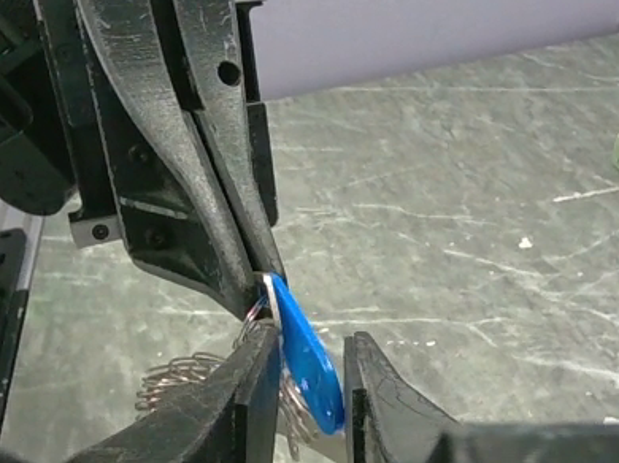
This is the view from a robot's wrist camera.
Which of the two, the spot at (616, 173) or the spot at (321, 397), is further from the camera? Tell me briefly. Probably the spot at (616, 173).
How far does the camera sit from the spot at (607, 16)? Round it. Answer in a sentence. Its depth is about 80 centimeters.
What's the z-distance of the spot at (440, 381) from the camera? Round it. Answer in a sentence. Its depth is about 44 centimeters.
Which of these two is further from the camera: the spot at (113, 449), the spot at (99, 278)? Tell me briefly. The spot at (99, 278).
